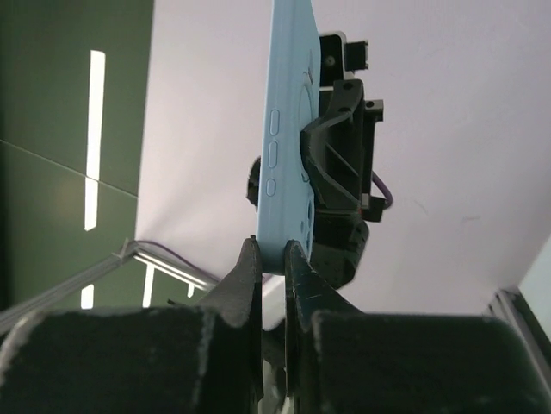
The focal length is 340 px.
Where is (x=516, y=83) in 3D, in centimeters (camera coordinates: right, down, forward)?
(41.9, -22.3, 58.8)

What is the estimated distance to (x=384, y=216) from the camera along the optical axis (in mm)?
741

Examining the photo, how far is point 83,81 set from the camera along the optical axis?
1128mm

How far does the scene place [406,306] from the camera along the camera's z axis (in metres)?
0.787

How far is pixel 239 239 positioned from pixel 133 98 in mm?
585

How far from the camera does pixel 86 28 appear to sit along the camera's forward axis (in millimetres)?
1054

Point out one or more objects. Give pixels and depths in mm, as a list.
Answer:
- case (288,147): 148 mm

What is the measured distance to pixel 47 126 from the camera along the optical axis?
1.265 metres

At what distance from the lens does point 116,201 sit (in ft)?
4.111

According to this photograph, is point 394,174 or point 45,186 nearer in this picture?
point 394,174

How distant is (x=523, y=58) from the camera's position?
22.64 inches

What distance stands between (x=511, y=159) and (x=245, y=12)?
600mm

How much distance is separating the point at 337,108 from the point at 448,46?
51.3cm

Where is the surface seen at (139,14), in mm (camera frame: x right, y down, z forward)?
(-401, -560, 957)

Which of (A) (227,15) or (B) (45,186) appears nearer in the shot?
(A) (227,15)

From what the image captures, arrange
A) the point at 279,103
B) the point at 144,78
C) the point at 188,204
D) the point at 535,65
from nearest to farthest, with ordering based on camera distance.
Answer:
the point at 279,103 → the point at 535,65 → the point at 188,204 → the point at 144,78

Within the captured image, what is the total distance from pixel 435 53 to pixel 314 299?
678mm

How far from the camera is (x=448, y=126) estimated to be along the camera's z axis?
0.645 m
